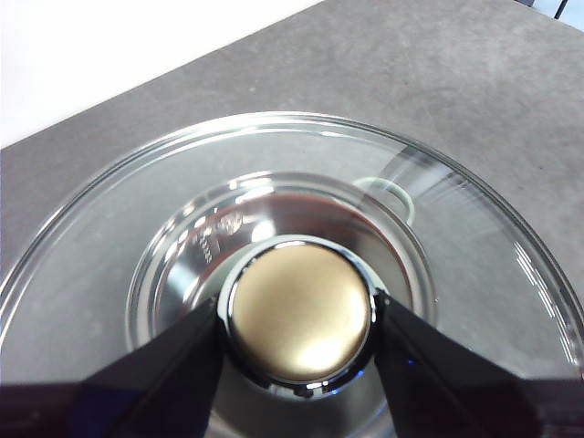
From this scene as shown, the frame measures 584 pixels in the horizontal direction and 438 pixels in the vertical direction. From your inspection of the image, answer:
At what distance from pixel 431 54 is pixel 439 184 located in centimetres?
63.8

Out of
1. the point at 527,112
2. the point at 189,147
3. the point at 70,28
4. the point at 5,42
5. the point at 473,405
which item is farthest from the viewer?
the point at 527,112

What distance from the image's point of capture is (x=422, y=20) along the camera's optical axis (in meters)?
0.823

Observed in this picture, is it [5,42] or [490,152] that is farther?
[490,152]

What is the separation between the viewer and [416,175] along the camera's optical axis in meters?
0.208

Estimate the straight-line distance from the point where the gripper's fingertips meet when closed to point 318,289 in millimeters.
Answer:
23

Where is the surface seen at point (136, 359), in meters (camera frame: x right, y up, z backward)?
(-0.035, -0.030, -0.089)

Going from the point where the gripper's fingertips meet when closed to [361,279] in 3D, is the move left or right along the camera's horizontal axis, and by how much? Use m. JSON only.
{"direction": "right", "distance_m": 0.018}

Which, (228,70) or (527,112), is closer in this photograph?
(527,112)

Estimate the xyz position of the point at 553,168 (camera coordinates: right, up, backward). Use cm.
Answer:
(35.7, 7.2, -58.5)

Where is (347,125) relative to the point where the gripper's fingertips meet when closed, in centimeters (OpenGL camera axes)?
(2.5, 7.5, -8.1)

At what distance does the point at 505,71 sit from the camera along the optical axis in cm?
72.0

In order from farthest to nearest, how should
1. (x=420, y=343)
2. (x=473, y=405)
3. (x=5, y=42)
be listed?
(x=5, y=42), (x=420, y=343), (x=473, y=405)

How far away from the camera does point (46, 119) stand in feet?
2.018

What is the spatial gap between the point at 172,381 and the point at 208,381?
2.3 cm

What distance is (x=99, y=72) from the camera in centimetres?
62.7

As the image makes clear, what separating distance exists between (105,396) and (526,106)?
29.46 inches

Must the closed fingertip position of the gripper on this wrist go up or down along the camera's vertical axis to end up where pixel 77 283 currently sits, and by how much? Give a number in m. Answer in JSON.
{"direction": "down", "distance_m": 0.037}

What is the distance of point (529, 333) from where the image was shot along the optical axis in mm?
441

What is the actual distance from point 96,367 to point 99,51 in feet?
1.449

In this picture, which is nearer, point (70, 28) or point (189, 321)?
point (189, 321)

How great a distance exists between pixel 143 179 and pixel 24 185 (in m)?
0.483

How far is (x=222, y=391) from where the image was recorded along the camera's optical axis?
0.122 m

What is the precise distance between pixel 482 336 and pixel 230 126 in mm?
367

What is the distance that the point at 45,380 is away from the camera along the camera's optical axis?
1.393 ft

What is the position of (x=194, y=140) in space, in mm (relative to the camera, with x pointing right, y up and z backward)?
(-50, 38, -201)

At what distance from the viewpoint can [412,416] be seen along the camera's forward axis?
96mm
